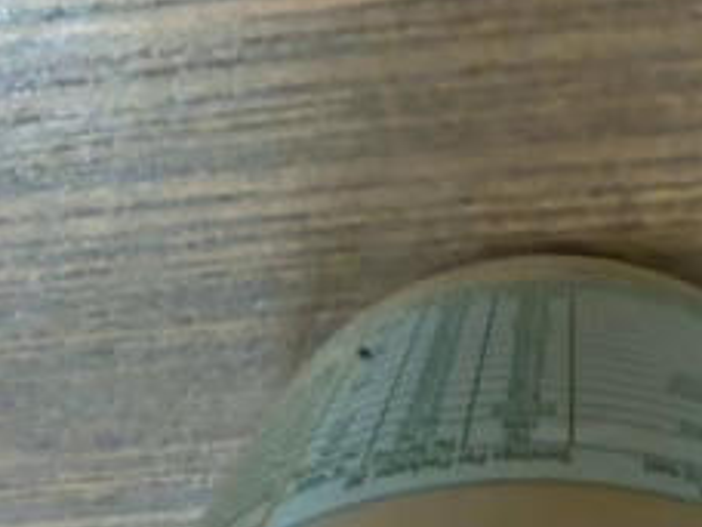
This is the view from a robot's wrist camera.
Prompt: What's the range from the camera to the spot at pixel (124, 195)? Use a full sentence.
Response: The camera sees the spot at pixel (124, 195) at a depth of 114 millimetres.

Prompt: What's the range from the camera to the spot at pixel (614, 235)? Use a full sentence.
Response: The camera sees the spot at pixel (614, 235) at a depth of 103 millimetres.

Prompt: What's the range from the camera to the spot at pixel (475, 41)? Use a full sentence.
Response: The camera sees the spot at pixel (475, 41) at a depth of 100 millimetres.

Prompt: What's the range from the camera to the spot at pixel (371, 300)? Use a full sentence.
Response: The camera sees the spot at pixel (371, 300) at a depth of 112 millimetres.

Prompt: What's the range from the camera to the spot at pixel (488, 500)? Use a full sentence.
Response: The camera sees the spot at pixel (488, 500) at a depth of 65 millimetres.

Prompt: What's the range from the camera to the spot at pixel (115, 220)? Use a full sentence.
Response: The camera sees the spot at pixel (115, 220) at a depth of 115 millimetres.

